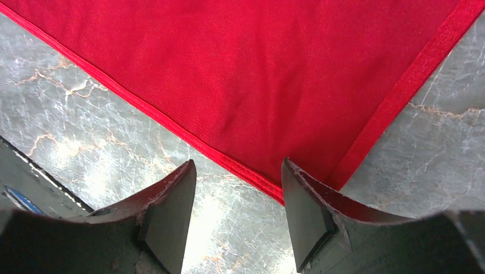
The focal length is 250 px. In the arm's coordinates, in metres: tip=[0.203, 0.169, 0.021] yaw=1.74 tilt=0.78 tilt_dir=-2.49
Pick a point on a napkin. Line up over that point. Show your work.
Napkin: at (258, 74)
Where the gripper would land: (248, 158)
Offset right in the image: about 0.006 m
Offset up in the image: about 0.054 m
Image right, in the arm's axes = (cos(yaw), sin(yaw)) = (cos(1.74), sin(1.74)) = (-0.168, 0.986)
Image up, in the arm's axes = (-sin(yaw), cos(yaw)) = (-0.986, -0.168)
Move = offset right * image right + offset up * image up = 0.006 * (-0.168, 0.986) + 0.054 * (-0.986, -0.168) = (-0.054, -0.003) m
Target = tip + move = (0.203, 0.169) + (-0.054, -0.003) = (0.149, 0.166) m
Distance to move = sqrt((-0.054)^2 + (-0.003)^2) = 0.054 m
Lined up to begin with (within 0.02 m)? 0.054 >= 0.02, so no
